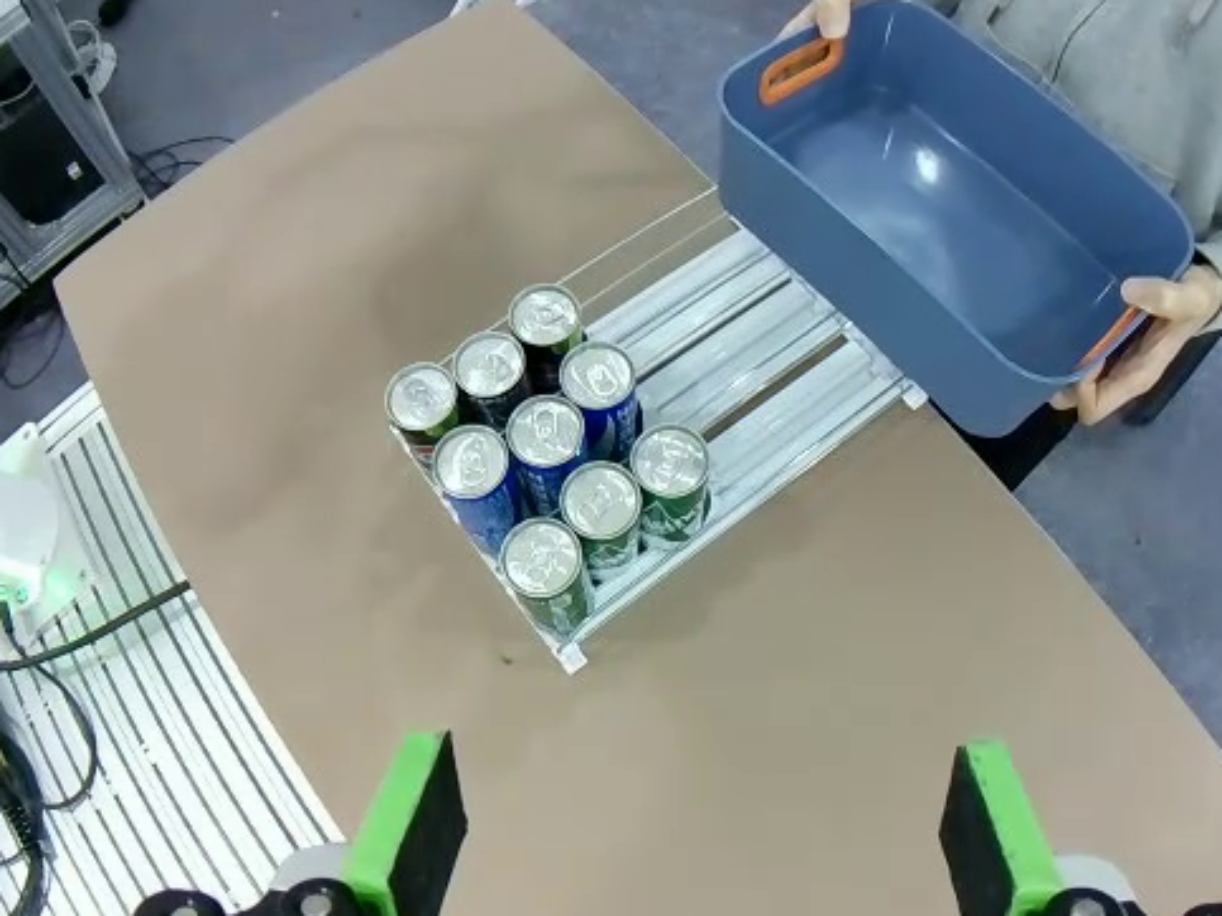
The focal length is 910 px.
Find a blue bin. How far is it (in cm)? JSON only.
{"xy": [917, 178], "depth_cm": 61.6}
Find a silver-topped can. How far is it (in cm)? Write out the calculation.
Pixel: (545, 426)
Edge pixels: (515, 457), (584, 453)
Size in pixels = √((584 − 515)² + (457 − 453)²) = 69 px
Real size ≈ 4.4 cm
Distance from the camera = focal length × real size / size in pixels = 910 × 4.4 / 69 = 58.0 cm
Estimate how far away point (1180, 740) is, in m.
0.68
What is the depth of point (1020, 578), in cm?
71.7
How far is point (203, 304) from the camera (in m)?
0.78
